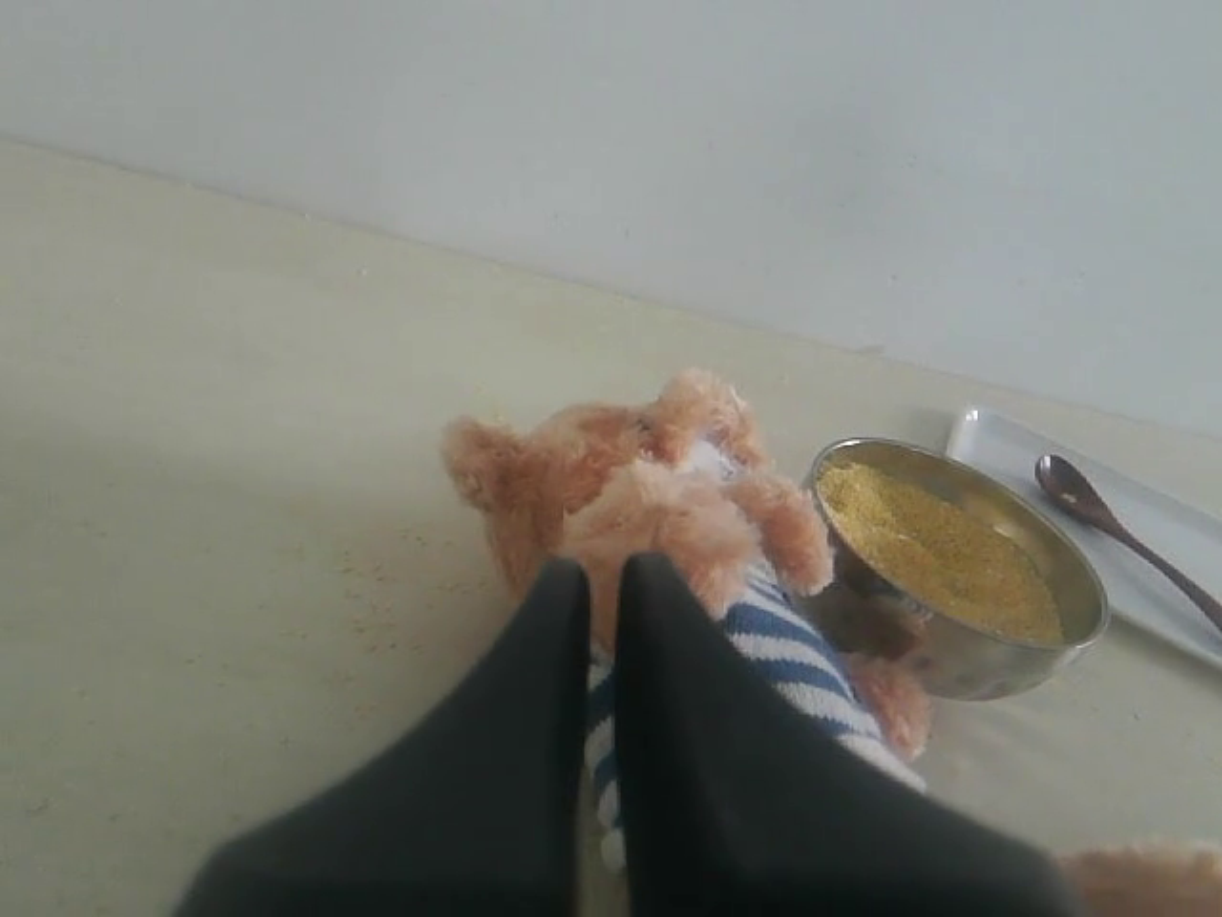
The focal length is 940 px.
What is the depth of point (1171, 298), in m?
0.753
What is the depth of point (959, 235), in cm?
69.9
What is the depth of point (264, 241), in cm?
60.4
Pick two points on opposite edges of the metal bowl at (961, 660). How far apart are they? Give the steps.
Physical size ≈ 14.0 cm
Edge pixels: (858, 437), (1047, 677)
Size in pixels = √((1047 - 858)² + (677 - 437)²) = 305 px
